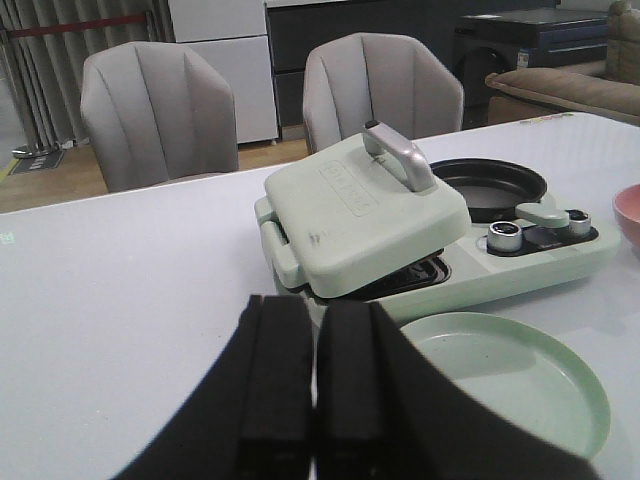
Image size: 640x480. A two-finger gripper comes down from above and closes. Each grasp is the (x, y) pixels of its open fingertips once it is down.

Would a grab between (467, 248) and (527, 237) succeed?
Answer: No

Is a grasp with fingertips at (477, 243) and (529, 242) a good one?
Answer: No

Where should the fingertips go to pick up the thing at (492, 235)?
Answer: [[478, 228], [519, 261]]

